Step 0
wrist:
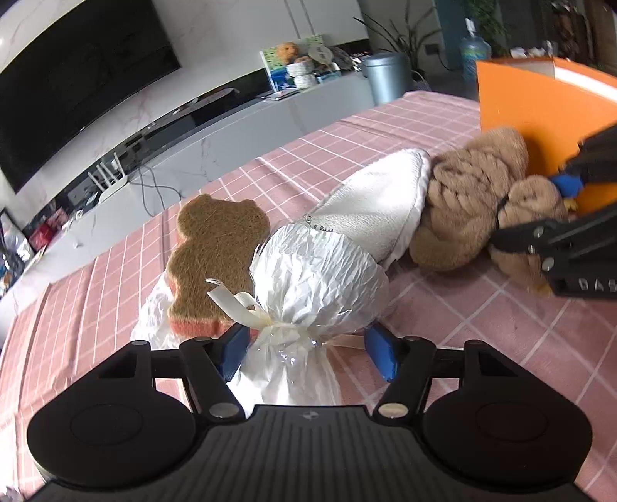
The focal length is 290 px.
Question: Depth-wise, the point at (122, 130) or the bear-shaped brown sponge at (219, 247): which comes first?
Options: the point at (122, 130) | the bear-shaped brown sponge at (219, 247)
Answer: the bear-shaped brown sponge at (219, 247)

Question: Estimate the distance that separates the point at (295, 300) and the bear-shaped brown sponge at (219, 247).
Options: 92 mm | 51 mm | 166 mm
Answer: 92 mm

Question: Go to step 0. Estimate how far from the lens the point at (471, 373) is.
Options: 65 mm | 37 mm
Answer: 65 mm

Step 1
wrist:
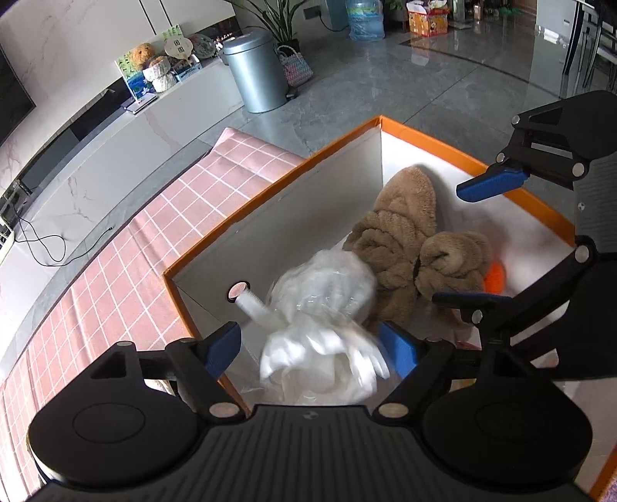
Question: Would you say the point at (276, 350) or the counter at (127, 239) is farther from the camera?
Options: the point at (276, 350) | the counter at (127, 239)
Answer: the counter at (127, 239)

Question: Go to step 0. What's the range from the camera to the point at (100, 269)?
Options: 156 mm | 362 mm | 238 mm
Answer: 362 mm

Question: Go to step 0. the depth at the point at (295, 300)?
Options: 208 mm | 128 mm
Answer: 128 mm

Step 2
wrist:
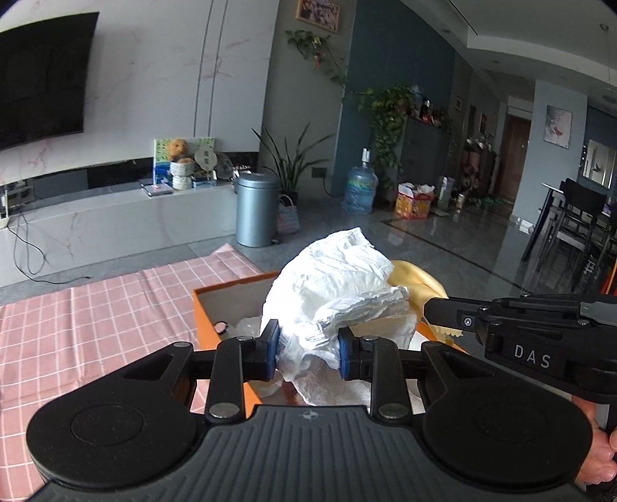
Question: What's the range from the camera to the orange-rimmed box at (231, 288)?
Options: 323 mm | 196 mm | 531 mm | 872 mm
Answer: 323 mm

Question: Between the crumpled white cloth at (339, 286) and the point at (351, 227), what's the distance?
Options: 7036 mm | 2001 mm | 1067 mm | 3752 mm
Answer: 2001 mm

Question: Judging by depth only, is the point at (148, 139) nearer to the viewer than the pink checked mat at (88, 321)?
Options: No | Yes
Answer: No

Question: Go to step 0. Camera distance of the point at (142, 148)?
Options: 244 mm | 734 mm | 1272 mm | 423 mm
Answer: 1272 mm

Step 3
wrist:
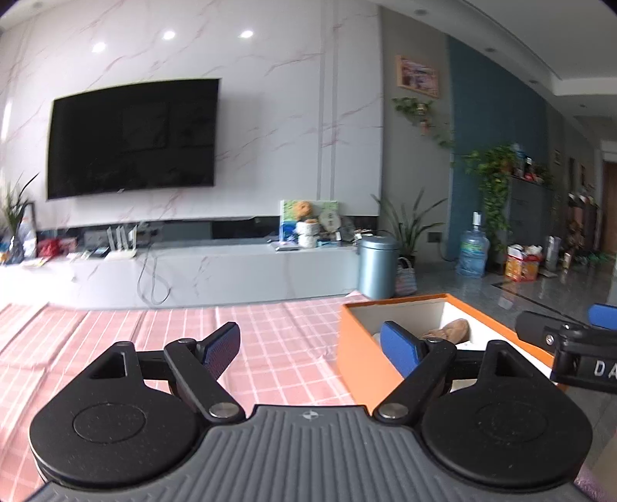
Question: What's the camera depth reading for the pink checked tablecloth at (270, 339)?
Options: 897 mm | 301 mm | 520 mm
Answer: 520 mm

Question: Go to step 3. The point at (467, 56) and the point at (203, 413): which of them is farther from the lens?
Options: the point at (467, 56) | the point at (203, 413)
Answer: the point at (467, 56)

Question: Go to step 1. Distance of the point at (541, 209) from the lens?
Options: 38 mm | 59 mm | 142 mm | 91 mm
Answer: 142 mm

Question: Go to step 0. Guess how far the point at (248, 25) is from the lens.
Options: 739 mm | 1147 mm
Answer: 1147 mm

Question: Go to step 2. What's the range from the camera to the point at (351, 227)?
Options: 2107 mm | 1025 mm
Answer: 2107 mm

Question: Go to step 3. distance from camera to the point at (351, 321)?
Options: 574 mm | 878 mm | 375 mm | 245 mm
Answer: 375 mm

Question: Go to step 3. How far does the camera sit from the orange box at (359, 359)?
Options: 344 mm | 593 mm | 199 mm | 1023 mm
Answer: 344 mm

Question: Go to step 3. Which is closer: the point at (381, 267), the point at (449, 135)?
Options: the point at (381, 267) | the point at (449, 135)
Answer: the point at (381, 267)

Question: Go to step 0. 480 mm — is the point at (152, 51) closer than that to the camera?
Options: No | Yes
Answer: No

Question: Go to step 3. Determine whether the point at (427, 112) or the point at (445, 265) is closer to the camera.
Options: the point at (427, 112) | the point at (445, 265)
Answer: the point at (427, 112)

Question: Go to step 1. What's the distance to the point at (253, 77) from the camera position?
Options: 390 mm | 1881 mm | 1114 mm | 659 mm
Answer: 1114 mm

